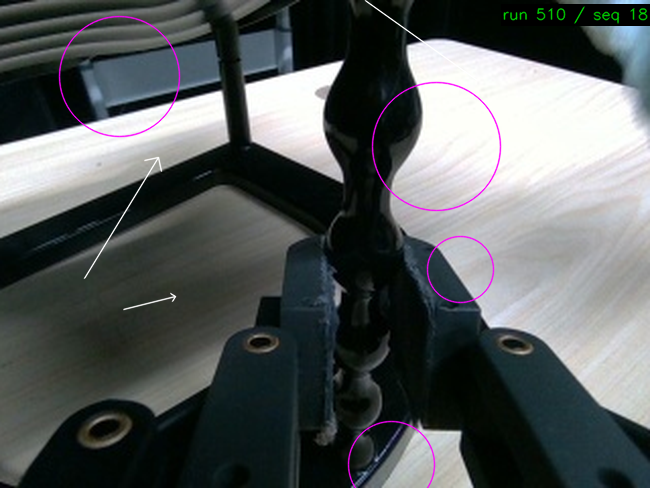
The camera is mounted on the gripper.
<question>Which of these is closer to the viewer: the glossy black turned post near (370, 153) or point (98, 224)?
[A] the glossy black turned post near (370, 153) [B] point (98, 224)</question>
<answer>A</answer>
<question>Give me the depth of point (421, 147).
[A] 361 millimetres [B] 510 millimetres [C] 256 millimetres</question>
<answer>A</answer>
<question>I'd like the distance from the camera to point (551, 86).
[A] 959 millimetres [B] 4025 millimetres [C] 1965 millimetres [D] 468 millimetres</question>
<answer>D</answer>
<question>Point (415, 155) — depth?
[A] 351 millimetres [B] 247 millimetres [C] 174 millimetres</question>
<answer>A</answer>
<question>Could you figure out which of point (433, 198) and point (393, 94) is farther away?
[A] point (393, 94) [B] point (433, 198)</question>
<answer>B</answer>
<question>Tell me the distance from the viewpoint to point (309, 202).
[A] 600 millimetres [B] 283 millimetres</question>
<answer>B</answer>
